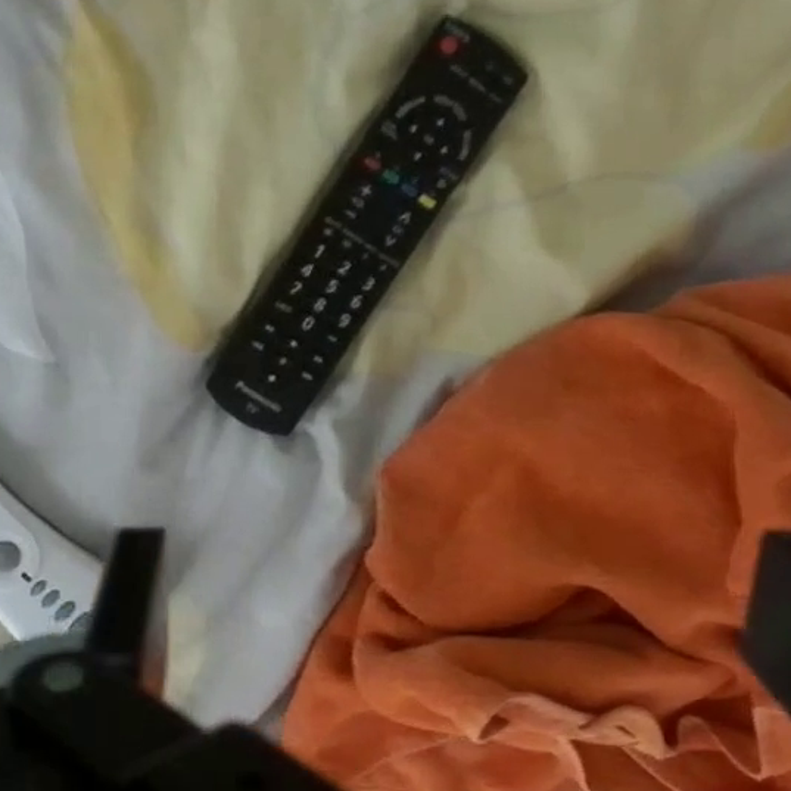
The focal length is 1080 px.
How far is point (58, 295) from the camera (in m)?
0.518
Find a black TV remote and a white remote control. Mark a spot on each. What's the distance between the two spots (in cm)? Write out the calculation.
Black TV remote: pixel (396, 177), depth ≈ 50.8 cm
White remote control: pixel (24, 567), depth ≈ 52.4 cm
Offset in the image plane ≈ 25.7 cm
Depth offset = 52.4 - 50.8 = 1.6 cm
Straight-line distance = √(offset in the image plane² + depth offset²) = √(25.7² + 1.6²) = 25.7 cm
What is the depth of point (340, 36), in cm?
49.6
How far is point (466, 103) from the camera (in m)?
0.501
